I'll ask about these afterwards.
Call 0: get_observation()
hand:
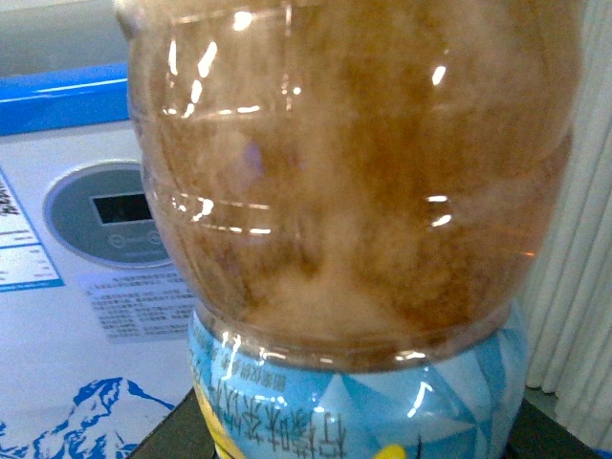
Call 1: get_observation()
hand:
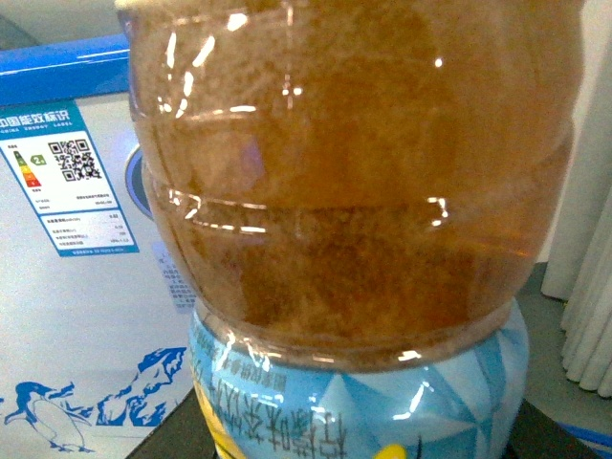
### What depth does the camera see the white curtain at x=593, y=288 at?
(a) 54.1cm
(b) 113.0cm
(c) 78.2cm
c

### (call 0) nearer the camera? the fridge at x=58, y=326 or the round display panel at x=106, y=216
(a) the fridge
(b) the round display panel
b

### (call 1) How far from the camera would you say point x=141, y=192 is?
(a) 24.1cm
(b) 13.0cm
a

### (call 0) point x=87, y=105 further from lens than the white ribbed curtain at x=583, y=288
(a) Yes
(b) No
b

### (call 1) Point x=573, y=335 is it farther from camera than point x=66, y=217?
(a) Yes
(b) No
a

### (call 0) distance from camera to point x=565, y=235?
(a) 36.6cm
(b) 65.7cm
b

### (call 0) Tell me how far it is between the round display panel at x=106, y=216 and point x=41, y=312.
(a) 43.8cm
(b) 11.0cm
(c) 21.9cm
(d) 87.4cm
b

